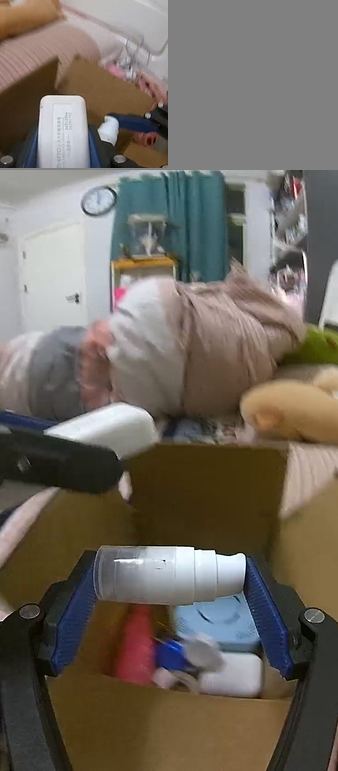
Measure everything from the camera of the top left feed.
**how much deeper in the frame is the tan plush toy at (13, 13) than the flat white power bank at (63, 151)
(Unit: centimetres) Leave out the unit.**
28.3

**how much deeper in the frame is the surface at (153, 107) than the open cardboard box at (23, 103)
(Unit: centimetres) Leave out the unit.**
3.1

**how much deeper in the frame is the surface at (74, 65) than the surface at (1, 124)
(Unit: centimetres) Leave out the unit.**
8.1

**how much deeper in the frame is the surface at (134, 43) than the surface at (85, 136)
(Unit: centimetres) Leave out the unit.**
45.7

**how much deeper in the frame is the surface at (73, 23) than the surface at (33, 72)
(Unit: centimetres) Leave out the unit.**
29.6

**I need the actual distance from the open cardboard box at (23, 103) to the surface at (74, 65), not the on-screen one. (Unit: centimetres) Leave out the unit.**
10.1

